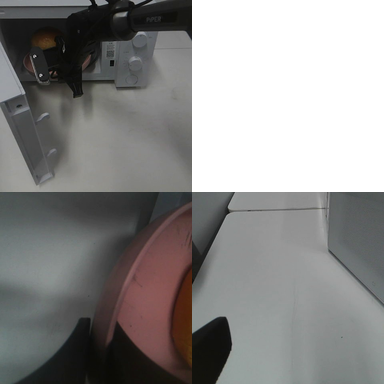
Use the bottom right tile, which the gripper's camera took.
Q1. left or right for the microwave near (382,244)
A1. right

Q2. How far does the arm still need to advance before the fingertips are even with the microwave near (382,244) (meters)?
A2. 0.248

